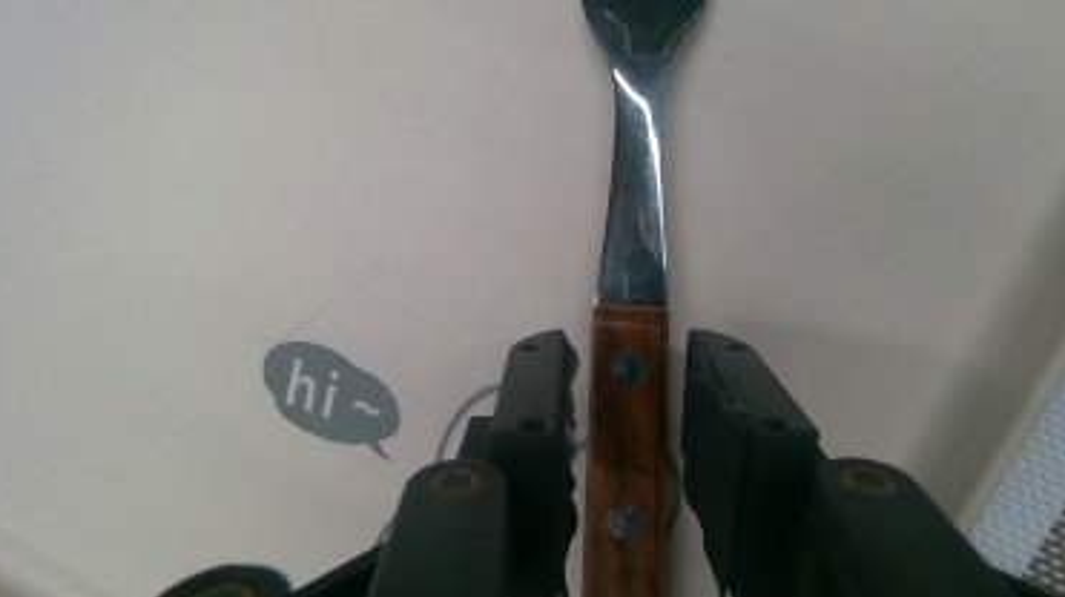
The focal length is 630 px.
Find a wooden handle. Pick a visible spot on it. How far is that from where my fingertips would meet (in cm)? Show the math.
Where the fingertips would meet: pixel (622, 380), depth ~ 11.2 cm
Wooden handle: pixel (627, 454), depth ~ 9.0 cm
Ahead = object depth - fingertip depth = 9.0 - 11.2 = -2.2 cm
Right of the fingertips ~ -0.1 cm
Down from the fingertips ~ 0.9 cm
Straight-line distance = sqrt(ahead**2 + right**2 + down**2) = sqrt((-2.2)**2 + (-0.1)**2 + 0.9**2) = 2.4 cm
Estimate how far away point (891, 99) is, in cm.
10.6
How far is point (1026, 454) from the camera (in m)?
0.11
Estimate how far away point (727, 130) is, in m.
0.11
